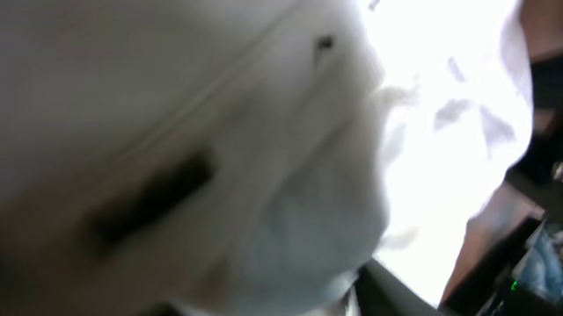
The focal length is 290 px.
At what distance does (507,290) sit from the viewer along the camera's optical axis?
361mm

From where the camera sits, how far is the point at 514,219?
408mm

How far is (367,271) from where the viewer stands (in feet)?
0.236

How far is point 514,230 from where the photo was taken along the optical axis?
0.418 m

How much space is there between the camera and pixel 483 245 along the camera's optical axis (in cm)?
36.2

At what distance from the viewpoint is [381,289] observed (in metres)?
0.063

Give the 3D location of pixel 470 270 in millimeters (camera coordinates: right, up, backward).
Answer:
(239, -144, -362)

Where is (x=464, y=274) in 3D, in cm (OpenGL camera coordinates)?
(22.5, -14.5, -35.4)

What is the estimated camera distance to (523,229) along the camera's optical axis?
16.45 inches

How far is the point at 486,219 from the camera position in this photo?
0.338m

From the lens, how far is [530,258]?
381 millimetres
